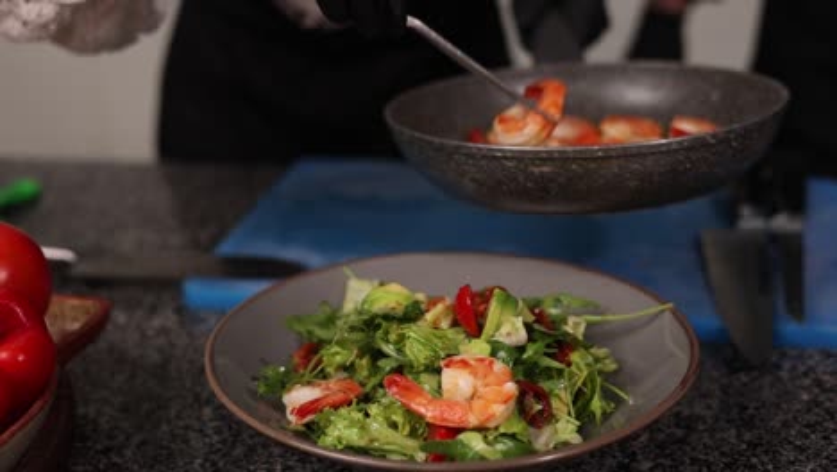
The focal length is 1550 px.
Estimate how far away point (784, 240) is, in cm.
114.0
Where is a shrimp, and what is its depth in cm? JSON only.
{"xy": [462, 394], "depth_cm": 84.3}
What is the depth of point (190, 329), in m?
1.102
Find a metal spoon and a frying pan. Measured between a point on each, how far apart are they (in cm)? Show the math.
Metal spoon: pixel (474, 67), depth ≈ 102.9 cm
Frying pan: pixel (589, 167), depth ≈ 97.1 cm
Difference across the image ≈ 9.8 cm
Depth difference = 102.9 − 97.1 = 5.8 cm
Total distance = √(difference across the image² + depth difference²) = √(9.8² + 5.8²) = 11.4 cm
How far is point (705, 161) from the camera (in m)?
0.987
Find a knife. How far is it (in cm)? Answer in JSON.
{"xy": [167, 267], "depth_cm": 116.4}
